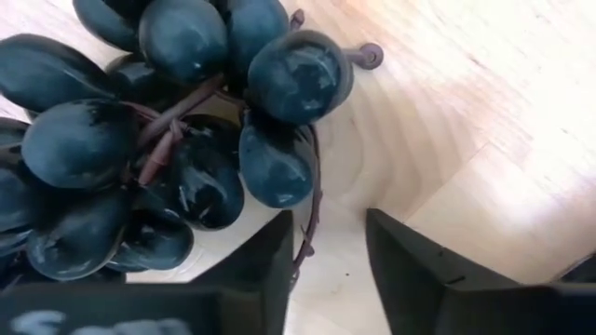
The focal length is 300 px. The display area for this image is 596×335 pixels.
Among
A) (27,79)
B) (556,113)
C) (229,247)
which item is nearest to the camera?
(27,79)

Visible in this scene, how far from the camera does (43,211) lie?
0.066 meters

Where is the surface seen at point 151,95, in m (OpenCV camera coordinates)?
(-0.038, -0.019, 0.077)

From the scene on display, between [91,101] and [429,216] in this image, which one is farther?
[429,216]

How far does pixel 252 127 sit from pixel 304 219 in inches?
1.87

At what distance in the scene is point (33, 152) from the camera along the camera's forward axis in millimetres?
60

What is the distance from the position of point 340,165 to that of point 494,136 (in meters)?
0.049

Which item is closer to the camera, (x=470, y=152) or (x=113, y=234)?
(x=113, y=234)

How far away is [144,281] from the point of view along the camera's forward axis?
120mm

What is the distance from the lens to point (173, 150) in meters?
0.073

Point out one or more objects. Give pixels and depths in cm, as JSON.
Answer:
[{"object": "dark grapes", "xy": [168, 140], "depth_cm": 7.3}]

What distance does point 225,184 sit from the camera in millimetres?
73

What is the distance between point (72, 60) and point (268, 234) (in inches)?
2.41

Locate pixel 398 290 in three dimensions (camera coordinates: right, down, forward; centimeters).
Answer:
(2.6, 3.2, 7.8)

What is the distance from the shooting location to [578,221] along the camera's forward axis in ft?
0.346

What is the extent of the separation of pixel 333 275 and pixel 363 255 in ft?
0.049

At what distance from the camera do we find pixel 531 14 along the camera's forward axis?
7.9 cm

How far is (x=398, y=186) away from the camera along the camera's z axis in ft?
0.332
